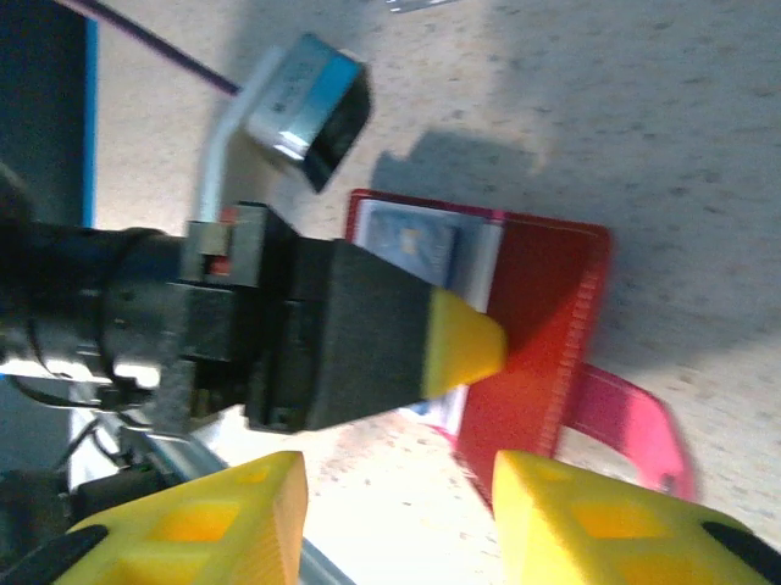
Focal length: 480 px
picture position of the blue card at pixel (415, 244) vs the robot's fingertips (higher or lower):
higher
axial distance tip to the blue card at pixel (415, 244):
13.4cm
